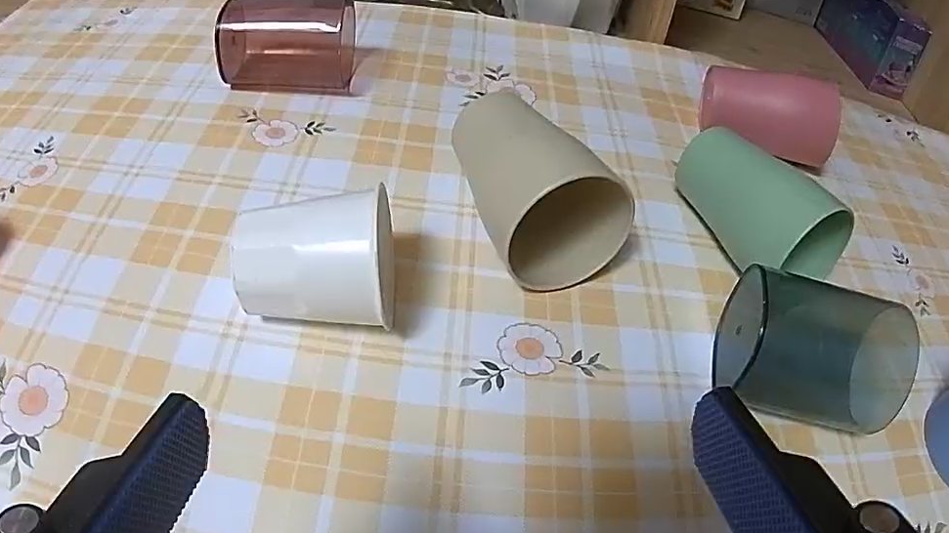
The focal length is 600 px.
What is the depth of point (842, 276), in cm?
33.8
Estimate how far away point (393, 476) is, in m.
0.226
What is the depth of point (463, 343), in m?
0.279
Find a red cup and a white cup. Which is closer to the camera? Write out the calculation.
Red cup: at (790, 117), depth ≈ 39.1 cm
White cup: at (317, 258), depth ≈ 24.1 cm
Compare the depths: 24.1 < 39.1
Answer: white cup
